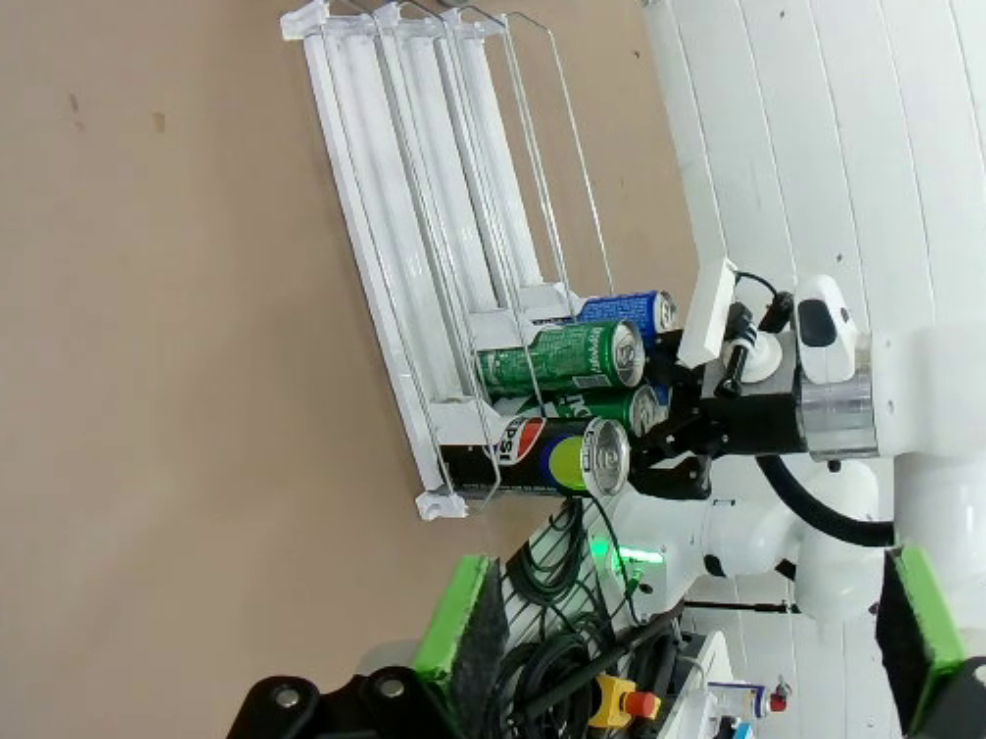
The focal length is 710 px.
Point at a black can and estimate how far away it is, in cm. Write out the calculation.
Position in the image: (545, 455)
Edges: (534, 418), (534, 492)
Apparent size = 492 - 418 = 74 px
Real size ≈ 5.2 cm
Distance = focal length · real size / apparent size = 710 · 5.2 / 74 = 49.9 cm
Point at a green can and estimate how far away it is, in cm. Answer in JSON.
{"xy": [598, 355], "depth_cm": 50.8}
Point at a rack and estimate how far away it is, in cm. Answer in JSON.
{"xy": [406, 77], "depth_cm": 52.4}
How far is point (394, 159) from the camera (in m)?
0.511
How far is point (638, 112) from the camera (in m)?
0.935
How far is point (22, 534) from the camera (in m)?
0.260
